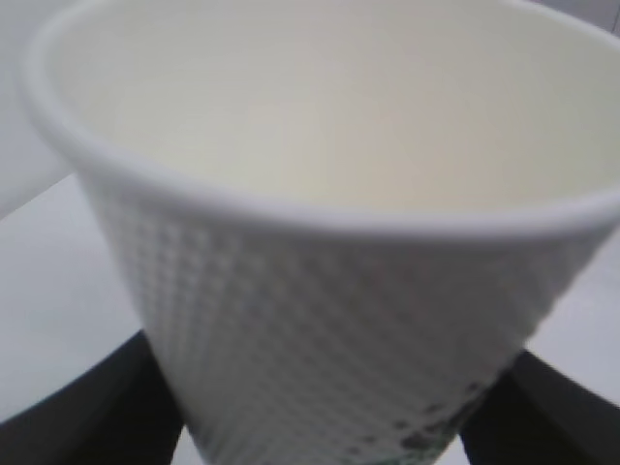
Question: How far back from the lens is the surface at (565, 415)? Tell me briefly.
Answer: Close to 73 mm.

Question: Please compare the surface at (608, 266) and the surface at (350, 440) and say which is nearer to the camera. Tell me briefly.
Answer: Closer: the surface at (350, 440)

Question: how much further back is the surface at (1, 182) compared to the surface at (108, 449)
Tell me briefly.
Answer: Approximately 380 mm.

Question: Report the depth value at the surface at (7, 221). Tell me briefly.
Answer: Close to 430 mm.

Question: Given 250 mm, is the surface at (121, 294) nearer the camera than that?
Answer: Nope.

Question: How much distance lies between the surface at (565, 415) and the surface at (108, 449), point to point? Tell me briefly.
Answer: Close to 70 mm.

